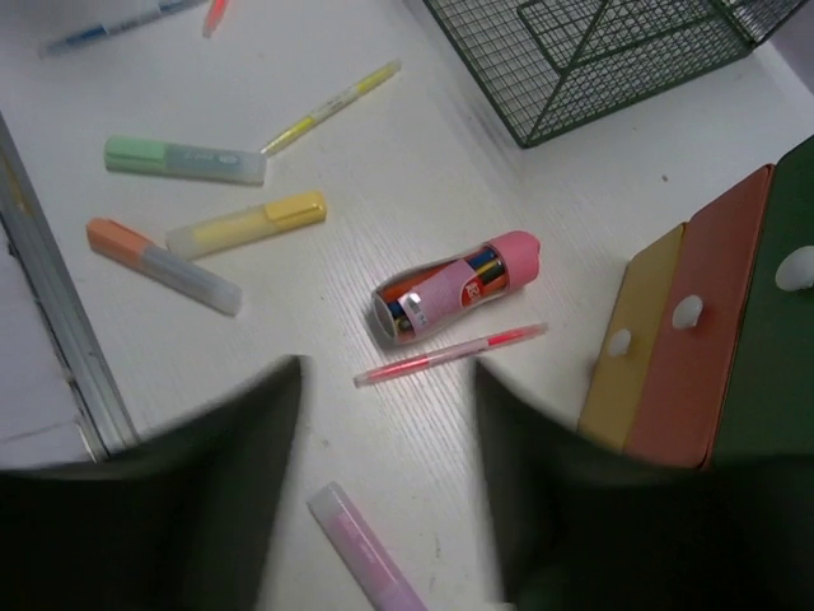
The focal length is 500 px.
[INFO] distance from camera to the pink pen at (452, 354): 371 mm
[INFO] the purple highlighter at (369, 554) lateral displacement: Left 18 mm
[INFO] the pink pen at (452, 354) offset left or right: Right 39 mm
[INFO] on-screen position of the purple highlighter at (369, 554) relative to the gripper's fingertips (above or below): Below
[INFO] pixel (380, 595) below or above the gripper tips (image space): Below
